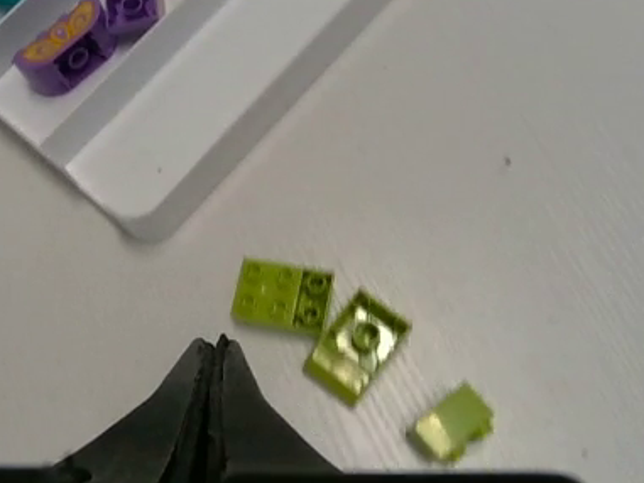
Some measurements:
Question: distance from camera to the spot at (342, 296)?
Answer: Around 13.7in.

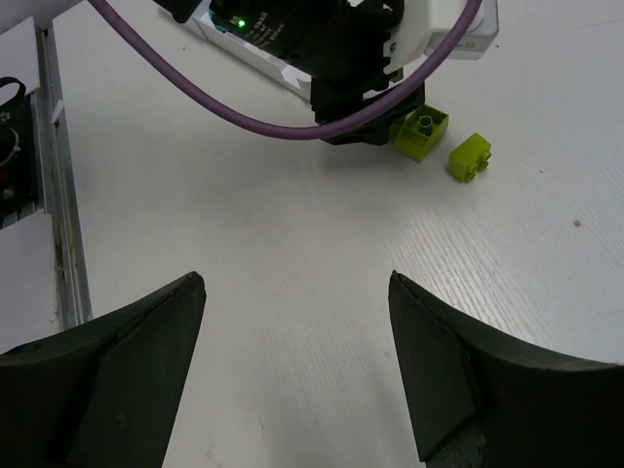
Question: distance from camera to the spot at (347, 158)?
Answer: Around 16.0in.

